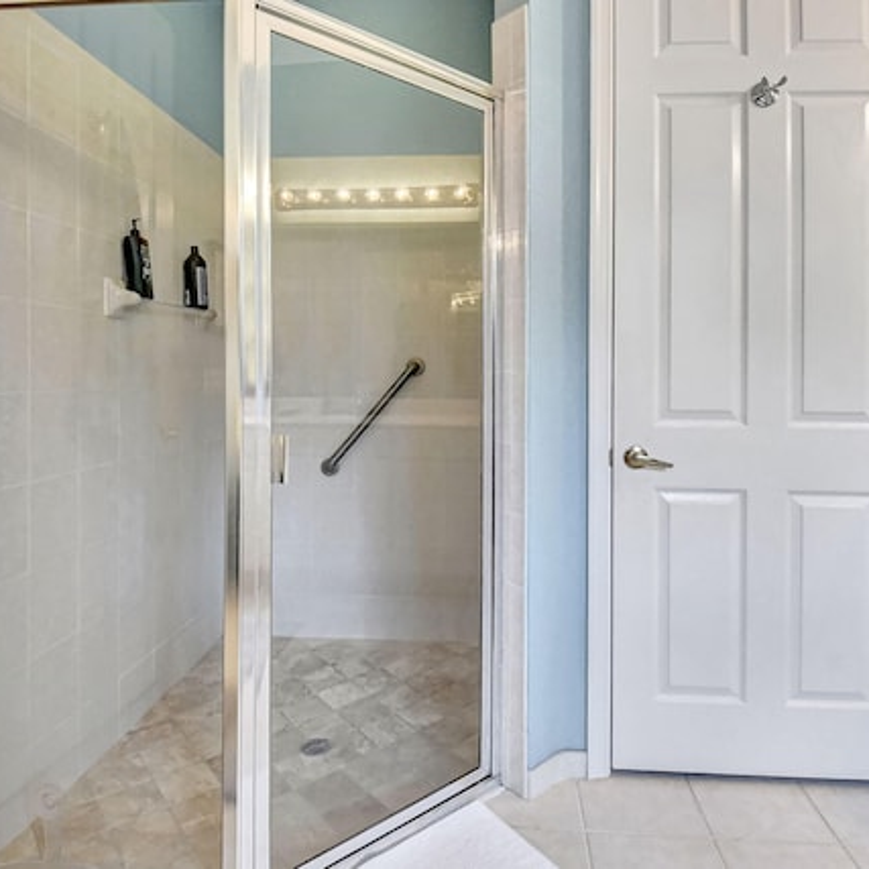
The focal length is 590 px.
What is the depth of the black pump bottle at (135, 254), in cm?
168.8
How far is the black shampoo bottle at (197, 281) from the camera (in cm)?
159.0
